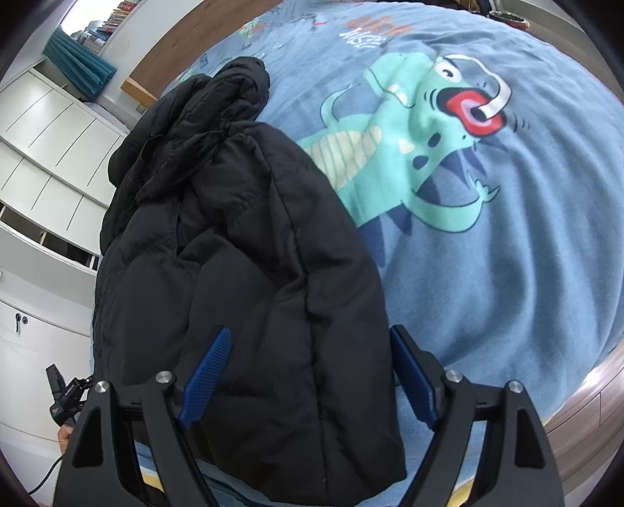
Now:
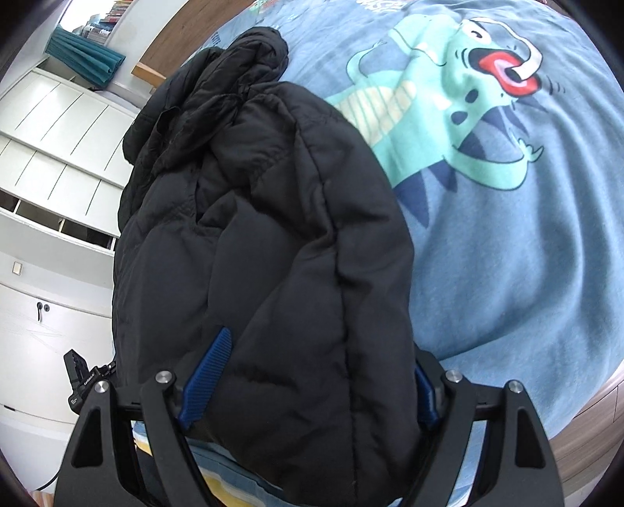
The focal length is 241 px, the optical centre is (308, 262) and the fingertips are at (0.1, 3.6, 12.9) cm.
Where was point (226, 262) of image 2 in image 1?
[204, 295]
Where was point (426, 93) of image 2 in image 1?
[392, 137]
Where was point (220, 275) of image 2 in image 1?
[198, 307]
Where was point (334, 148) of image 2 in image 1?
[304, 197]
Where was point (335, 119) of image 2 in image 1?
[306, 166]
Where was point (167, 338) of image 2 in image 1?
[150, 358]
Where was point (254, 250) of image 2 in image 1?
[229, 286]
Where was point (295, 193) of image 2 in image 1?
[269, 238]
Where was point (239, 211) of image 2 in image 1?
[217, 248]
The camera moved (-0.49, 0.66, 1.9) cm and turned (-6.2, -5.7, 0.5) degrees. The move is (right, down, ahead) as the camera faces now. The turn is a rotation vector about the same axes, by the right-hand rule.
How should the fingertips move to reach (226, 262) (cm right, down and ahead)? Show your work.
In image 1: (204, 295)
Lens distortion: small
Without the rotation = (204, 295) rotated by (6.2, 5.7, -0.5) degrees = (232, 269)
Disparity in y = 269 − 262 = 7 px, too small to triangulate
Estimated depth ≈ 13.8 cm
Right of the camera ≈ -4.9 cm
Down from the camera ≈ 0.0 cm
Offset = (right, down, depth) − fingertips = (-4.9, 0.0, 13.8) − (0.1, 3.6, 12.9) = (-5.0, -3.6, 0.9) cm
Would the fingertips close on that exact spot? no
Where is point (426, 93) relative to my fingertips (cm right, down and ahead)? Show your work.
In image 1: (392, 137)
Lens distortion: too large to triangulate
Estimated depth ≈ 12.6 cm
Right of the camera ≈ 8.5 cm
Down from the camera ≈ -12.2 cm
Offset = (right, down, depth) − fingertips = (8.5, -12.2, 12.6) − (0.1, 3.6, 12.9) = (8.4, -15.8, -0.3) cm
Would the fingertips close on that exact spot? no
